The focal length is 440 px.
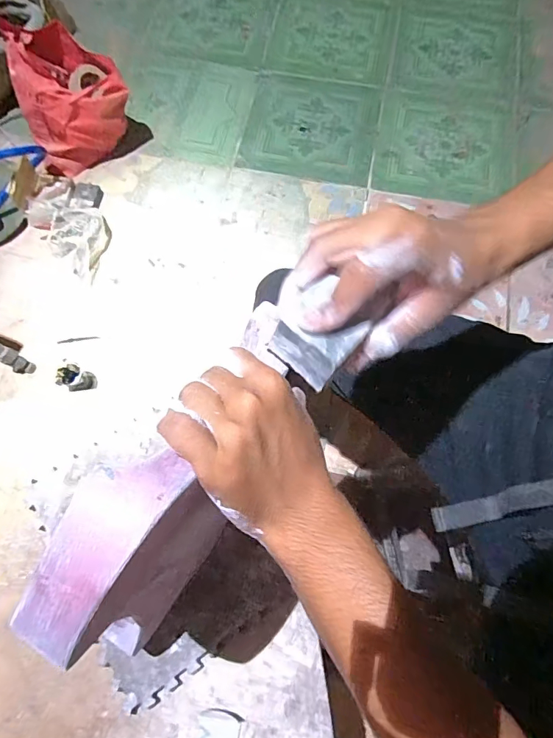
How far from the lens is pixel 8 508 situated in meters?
0.574

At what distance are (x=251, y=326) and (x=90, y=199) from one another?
42.86 inches

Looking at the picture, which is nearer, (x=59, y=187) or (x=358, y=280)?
(x=358, y=280)

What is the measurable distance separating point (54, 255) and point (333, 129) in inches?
34.08

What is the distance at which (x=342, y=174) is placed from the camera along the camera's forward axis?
1269 mm

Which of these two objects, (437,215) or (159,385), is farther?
(437,215)

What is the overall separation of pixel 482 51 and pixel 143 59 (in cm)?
105.7

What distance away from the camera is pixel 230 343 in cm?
115.2

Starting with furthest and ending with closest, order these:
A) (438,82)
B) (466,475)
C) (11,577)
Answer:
(438,82) > (11,577) > (466,475)

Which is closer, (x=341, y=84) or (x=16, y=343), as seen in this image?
(x=16, y=343)

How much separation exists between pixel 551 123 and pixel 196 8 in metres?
1.167

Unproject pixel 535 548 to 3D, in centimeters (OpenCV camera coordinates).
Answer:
(23.5, 16.3, 39.5)

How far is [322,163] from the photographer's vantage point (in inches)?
50.82

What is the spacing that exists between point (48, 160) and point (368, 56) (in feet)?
3.315

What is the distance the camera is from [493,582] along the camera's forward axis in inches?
17.12

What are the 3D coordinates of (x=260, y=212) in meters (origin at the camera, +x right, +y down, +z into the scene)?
(-0.044, -0.429, 1.227)

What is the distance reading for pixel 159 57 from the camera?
1399 millimetres

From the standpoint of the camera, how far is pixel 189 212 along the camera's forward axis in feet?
4.001

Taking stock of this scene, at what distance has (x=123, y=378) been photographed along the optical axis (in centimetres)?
105.9

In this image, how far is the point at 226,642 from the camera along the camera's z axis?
1.697 ft

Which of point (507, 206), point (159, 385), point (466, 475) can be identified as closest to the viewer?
point (507, 206)

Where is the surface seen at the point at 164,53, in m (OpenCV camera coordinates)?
(-0.350, -0.981, 1.408)

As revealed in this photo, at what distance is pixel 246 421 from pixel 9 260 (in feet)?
3.880
